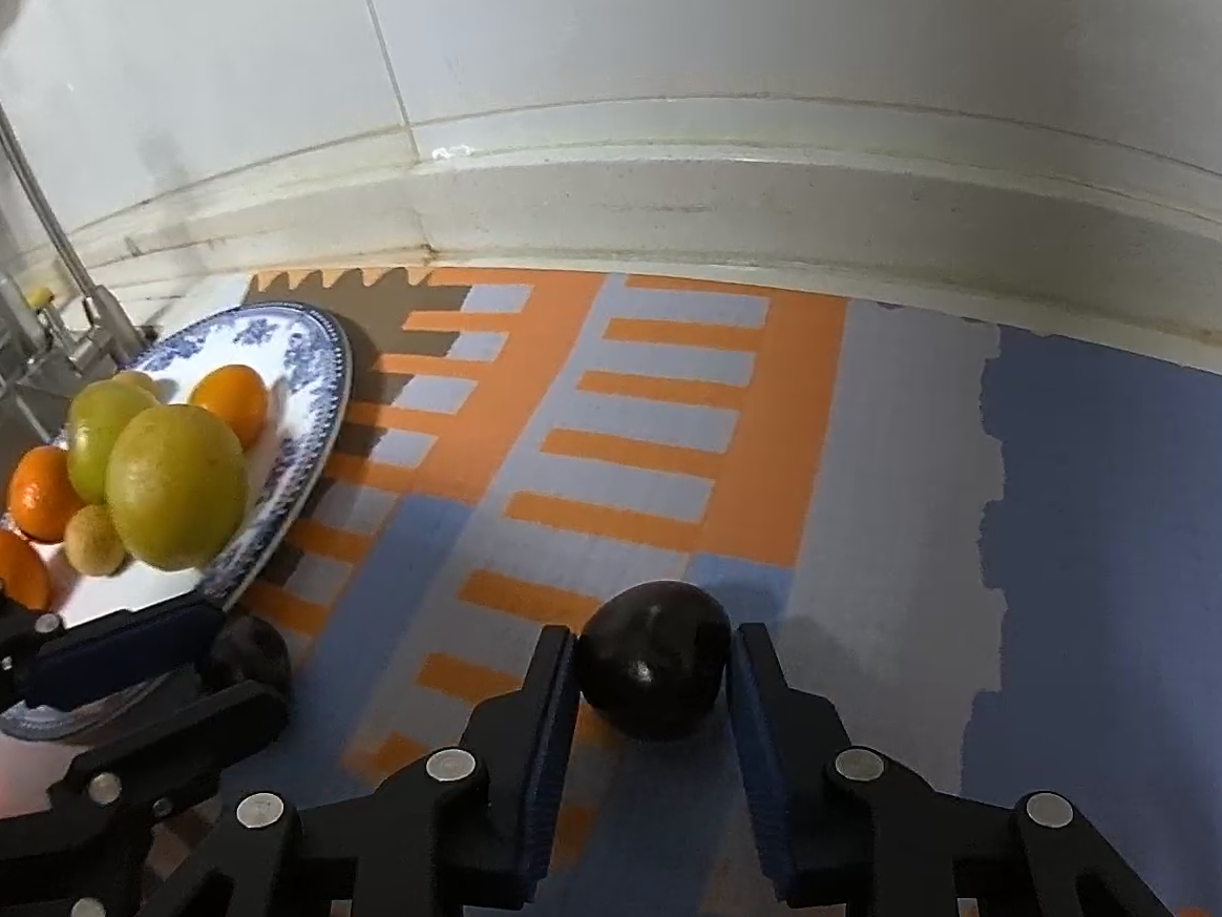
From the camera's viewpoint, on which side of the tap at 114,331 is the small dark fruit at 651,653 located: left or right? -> Right
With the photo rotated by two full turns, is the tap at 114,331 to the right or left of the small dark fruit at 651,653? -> Left
